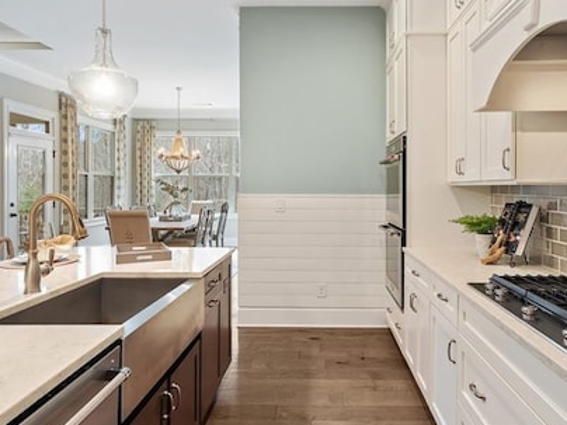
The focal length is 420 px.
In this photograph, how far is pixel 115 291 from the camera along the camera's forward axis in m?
2.17

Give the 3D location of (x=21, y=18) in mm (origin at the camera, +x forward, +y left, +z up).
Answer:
(4317, 2563, 1918)

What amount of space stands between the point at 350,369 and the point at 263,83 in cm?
251

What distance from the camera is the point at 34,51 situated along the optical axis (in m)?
5.38

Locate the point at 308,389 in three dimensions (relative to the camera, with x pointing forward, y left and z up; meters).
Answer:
(2.69, -0.16, -1.10)

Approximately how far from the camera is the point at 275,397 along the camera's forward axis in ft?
8.54

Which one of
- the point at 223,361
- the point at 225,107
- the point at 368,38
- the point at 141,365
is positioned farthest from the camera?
the point at 225,107

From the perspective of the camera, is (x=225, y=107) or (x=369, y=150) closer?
(x=369, y=150)

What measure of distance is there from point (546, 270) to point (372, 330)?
1981 millimetres

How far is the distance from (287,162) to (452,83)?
5.34ft

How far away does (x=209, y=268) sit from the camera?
7.20ft

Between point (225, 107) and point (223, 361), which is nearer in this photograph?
point (223, 361)

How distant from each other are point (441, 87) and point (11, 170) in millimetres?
5513

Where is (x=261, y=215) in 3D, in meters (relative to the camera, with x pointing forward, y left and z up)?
(3.87, 0.18, -0.02)

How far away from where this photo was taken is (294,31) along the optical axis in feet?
12.5

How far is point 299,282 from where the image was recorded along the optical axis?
385cm

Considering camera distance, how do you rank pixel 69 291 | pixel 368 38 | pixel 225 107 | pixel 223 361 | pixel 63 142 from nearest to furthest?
pixel 69 291 → pixel 223 361 → pixel 368 38 → pixel 63 142 → pixel 225 107

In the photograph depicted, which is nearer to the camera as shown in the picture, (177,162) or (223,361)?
(223,361)

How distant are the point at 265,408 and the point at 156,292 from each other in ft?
3.10

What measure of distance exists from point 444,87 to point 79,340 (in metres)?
2.61

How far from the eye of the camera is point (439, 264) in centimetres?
217

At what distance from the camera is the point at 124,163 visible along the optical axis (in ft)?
28.9

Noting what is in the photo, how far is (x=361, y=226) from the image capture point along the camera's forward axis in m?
3.79
